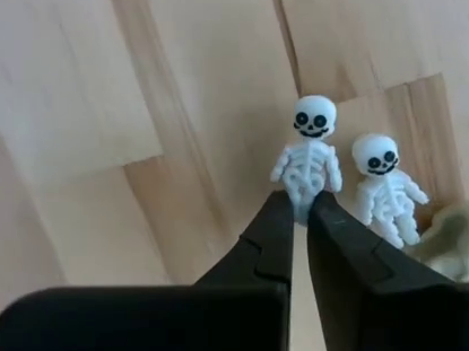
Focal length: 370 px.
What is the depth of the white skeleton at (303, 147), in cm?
10.6
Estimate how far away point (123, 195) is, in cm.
11.4
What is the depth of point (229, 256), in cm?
6.8
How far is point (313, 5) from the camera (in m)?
0.107
